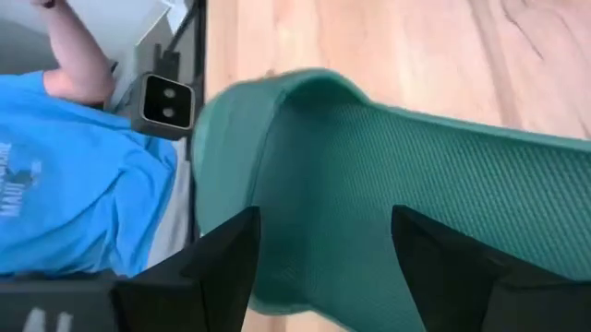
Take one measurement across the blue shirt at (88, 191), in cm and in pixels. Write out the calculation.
True size ≈ 36.6 cm
Opposite edges: (88, 108), (88, 271)
Apparent size = 271 - 108 = 163 px
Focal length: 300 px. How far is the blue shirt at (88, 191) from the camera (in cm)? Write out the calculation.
Distance = focal length · true size / apparent size = 300 · 36.6 / 163 = 67.4 cm
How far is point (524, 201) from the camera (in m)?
0.099
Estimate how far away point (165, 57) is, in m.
0.275
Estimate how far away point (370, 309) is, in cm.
13.2
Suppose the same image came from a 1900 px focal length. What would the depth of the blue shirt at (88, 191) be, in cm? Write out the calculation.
Distance = focal length · true size / apparent size = 1900 · 36.6 / 163 = 426.6 cm
